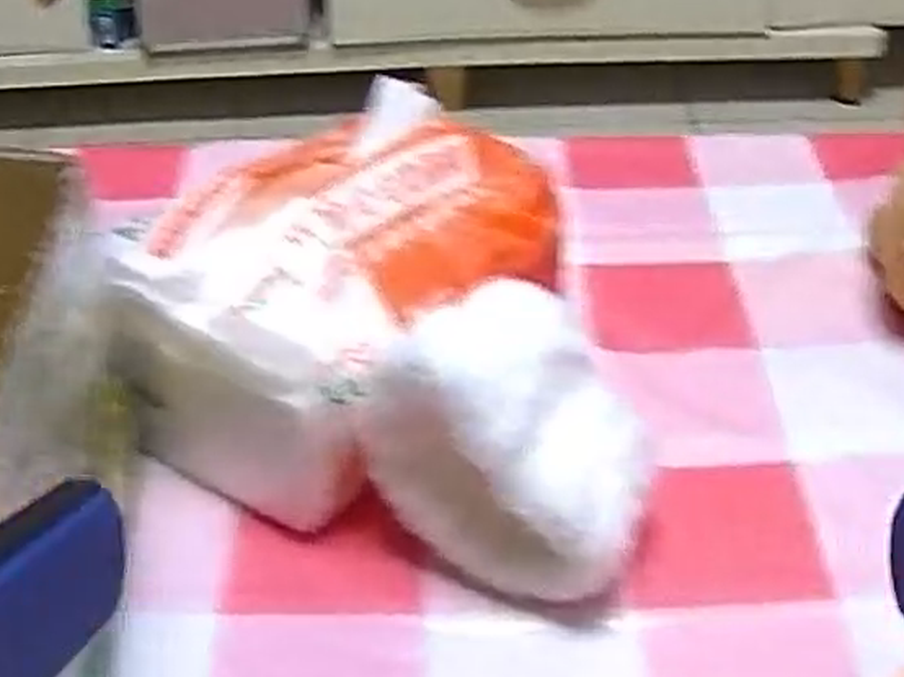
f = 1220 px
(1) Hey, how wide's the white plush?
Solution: 2.5 inches
